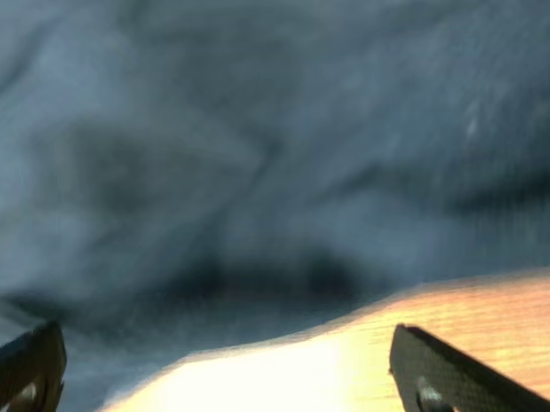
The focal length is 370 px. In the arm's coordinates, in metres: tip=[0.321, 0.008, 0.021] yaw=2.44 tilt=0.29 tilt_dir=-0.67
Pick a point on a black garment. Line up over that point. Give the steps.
Black garment: at (179, 173)
Where the gripper would land: (262, 274)
Gap right in the picture ≈ -0.026 m
Gap up in the picture ≈ 0.033 m
Picture right, in the arm's axes = (cos(yaw), sin(yaw)) = (cos(2.44), sin(2.44)) = (-0.764, 0.645)
Picture up, in the arm's axes = (-sin(yaw), cos(yaw)) = (-0.645, -0.764)
Move = gap right * picture right + gap up * picture up = -0.026 * (-0.764, 0.645) + 0.033 * (-0.645, -0.764) = (-0.001, -0.042) m
Target = tip + move = (0.321, 0.008) + (-0.001, -0.042) = (0.320, -0.034) m
Length of the move = sqrt((-0.001)^2 + (-0.042)^2) = 0.042 m
Already lined up (within 0.02 m)? 0.042 >= 0.02, so no
